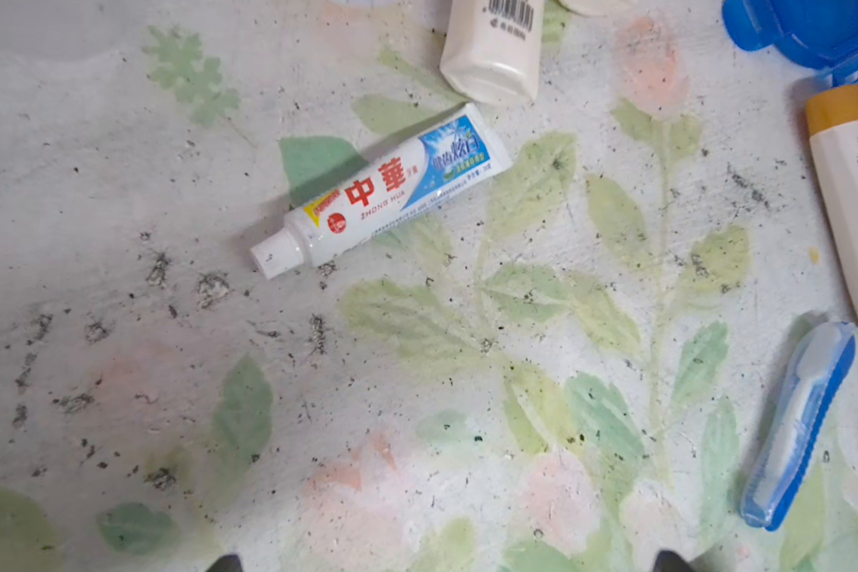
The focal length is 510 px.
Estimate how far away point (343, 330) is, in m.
0.176
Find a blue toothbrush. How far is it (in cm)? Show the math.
Position in the image: (798, 424)
Edges: (751, 526), (839, 321)
Apparent size = sqrt((839 - 751)**2 + (526 - 321)**2) = 223 px
True size ~ 10.5 cm
Distance from the camera = focal length * true size / apparent size = 510 * 10.5 / 223 = 24.0 cm
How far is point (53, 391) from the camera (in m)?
0.146
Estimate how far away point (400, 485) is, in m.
0.177
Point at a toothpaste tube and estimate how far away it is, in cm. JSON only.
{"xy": [381, 198], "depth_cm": 17.1}
